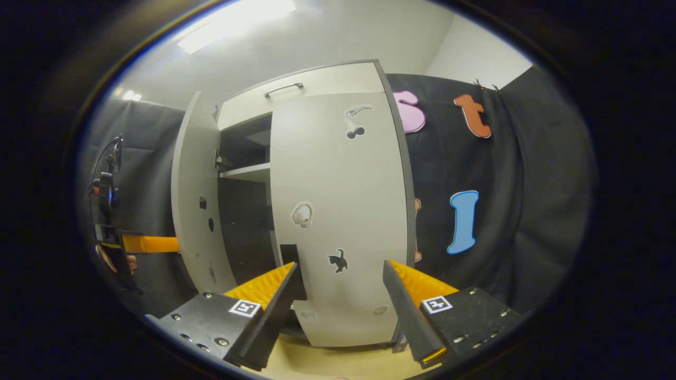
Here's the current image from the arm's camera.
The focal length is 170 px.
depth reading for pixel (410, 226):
288 mm
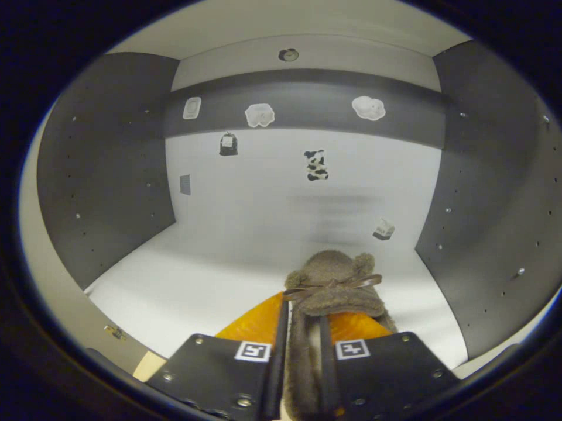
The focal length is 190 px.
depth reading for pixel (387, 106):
198 mm
